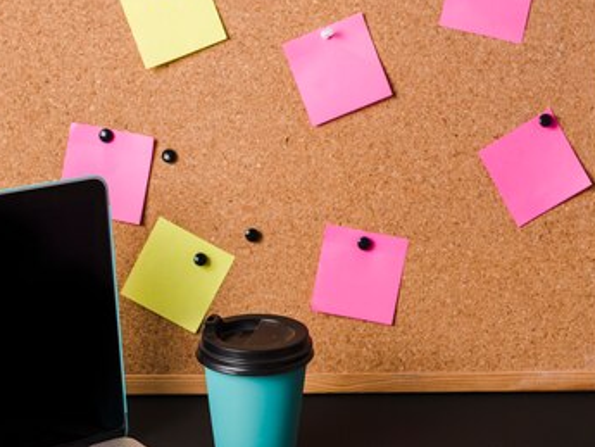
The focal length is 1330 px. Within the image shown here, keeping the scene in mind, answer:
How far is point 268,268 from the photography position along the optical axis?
1.16m

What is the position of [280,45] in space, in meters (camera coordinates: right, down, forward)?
(-0.01, -0.15, 1.14)

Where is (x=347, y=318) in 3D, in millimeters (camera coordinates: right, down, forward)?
(44, 83, 1164)

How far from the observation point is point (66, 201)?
1.02 metres

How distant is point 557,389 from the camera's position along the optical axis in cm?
118

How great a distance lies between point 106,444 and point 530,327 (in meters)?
0.39

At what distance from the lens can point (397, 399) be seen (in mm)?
1164

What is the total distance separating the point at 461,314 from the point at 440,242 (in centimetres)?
7

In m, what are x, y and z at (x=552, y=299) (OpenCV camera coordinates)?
(0.22, 0.07, 1.17)

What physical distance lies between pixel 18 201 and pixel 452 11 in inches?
15.9

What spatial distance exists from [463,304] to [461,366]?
0.06 meters

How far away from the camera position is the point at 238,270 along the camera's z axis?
1155 mm

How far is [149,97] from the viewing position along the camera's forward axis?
114 centimetres

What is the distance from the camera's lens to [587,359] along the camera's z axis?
118 centimetres

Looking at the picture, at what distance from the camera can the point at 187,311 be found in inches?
45.6

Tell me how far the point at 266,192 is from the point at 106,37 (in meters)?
0.19

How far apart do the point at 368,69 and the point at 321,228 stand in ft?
0.46

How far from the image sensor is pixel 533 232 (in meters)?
1.16
